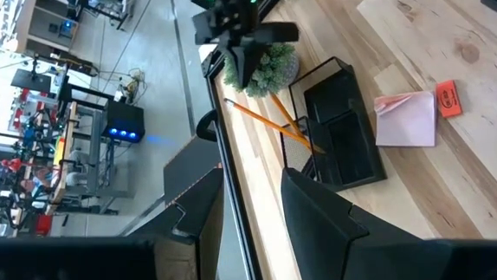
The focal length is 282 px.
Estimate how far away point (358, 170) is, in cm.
43.6
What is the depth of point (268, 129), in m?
0.630
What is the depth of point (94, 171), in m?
3.412
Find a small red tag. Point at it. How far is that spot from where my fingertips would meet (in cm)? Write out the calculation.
Where the fingertips would meet: at (258, 182), depth: about 11.0 cm
Small red tag: at (447, 99), depth: about 36.6 cm
Forward = object depth - fingertip depth = 36.6 - 11.0 = 25.6 cm
Right of the fingertips: about 27.3 cm
Down from the fingertips: about -6.5 cm
Total distance = sqrt(forward^2 + right^2 + down^2) = sqrt(25.6^2 + 27.3^2 + (-6.5)^2) = 38.0 cm
